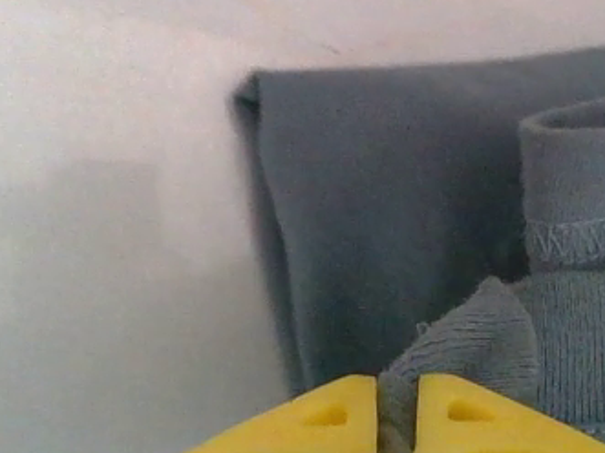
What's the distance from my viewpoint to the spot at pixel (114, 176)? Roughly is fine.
0.16 meters.
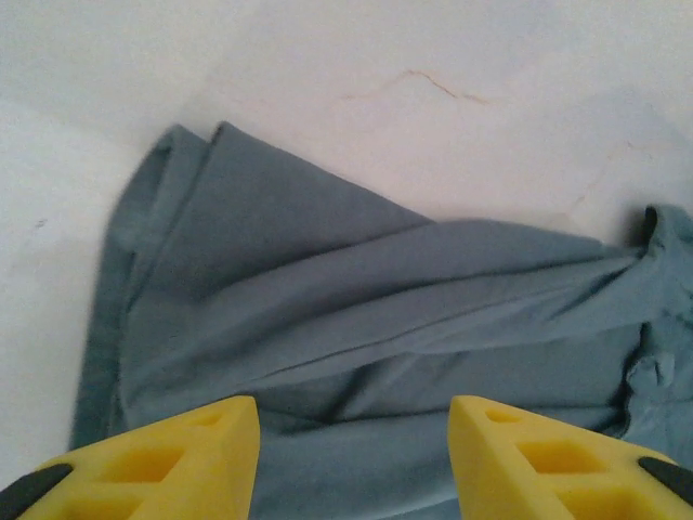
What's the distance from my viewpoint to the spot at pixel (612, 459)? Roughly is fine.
0.06 meters.
